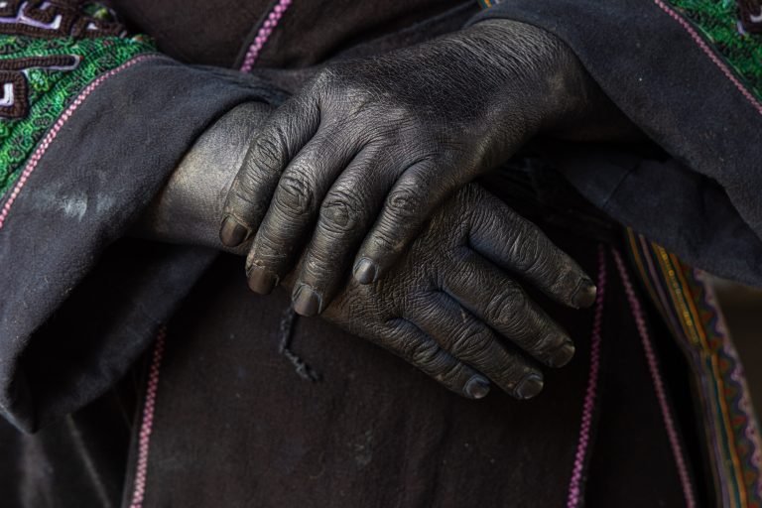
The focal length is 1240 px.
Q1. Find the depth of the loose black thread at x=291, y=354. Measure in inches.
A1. 23.3 inches.

